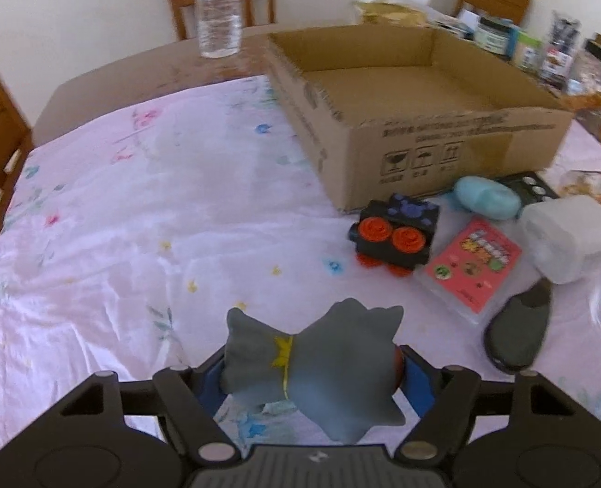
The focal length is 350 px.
Question: Could you check which is nearer to the camera, the point at (456,119) or the point at (552,395)?
(A) the point at (456,119)
(B) the point at (552,395)
Answer: B

Question: So how far away from us is the point at (96,384) in this picture?
(A) 19.6 centimetres
(B) 5.1 centimetres
(C) 12.5 centimetres
(D) 8.0 centimetres
Answer: D

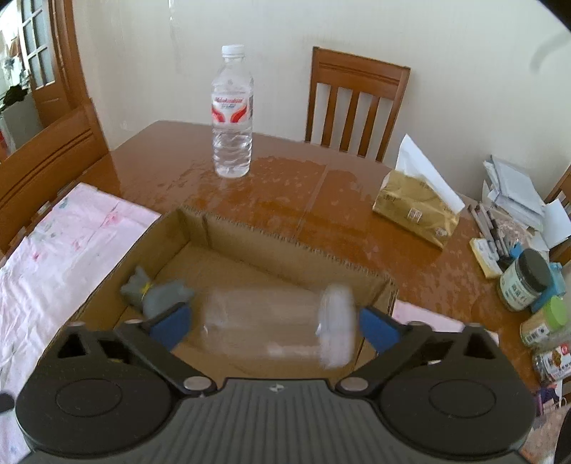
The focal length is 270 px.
Question: Could you check which is nearer to the camera, the point at (154,160) or the point at (445,270)?
(A) the point at (445,270)
(B) the point at (154,160)
Answer: A

Question: So how far away from us is the point at (187,106) in this picture?
(A) 31.5 centimetres
(B) 125.0 centimetres
(C) 62.8 centimetres
Answer: B

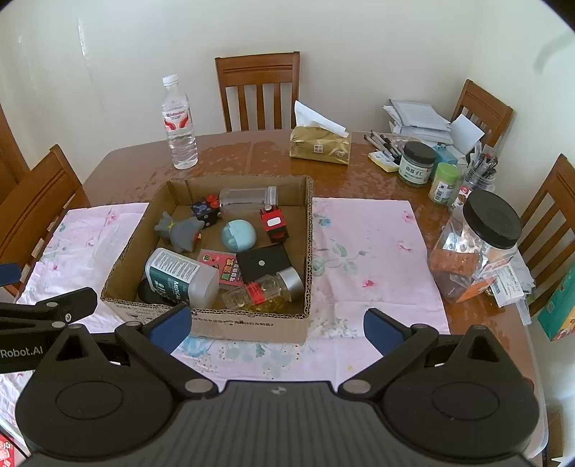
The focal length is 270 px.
Question: Could you check which is nearer to the camera, the point at (394,69) or the point at (184,178)?
(A) the point at (394,69)
(B) the point at (184,178)
Answer: B

Question: So how far away from us is the point at (502,230) in this picture?
(A) 23.7 centimetres
(B) 72.2 centimetres
(C) 125.9 centimetres
(D) 41.4 centimetres
Answer: A

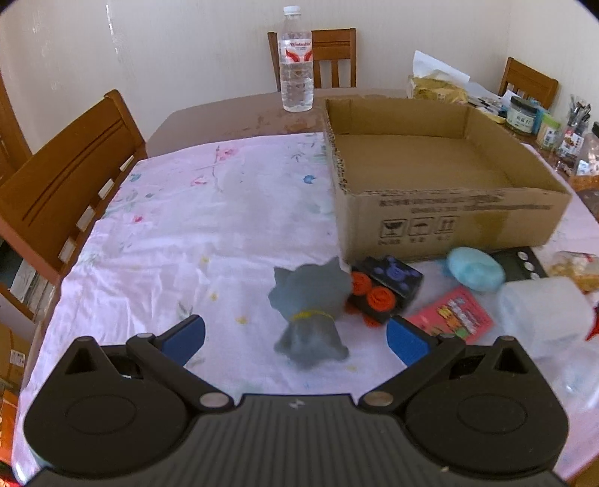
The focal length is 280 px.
Question: Could you check which is nearer to the camera, the point at (391,335) or the point at (103,181)?
(A) the point at (391,335)
(B) the point at (103,181)
Answer: A

Question: So how far away from us is the point at (418,387) in this picture?
(A) 9.5 centimetres
(B) 6.2 centimetres
Answer: B

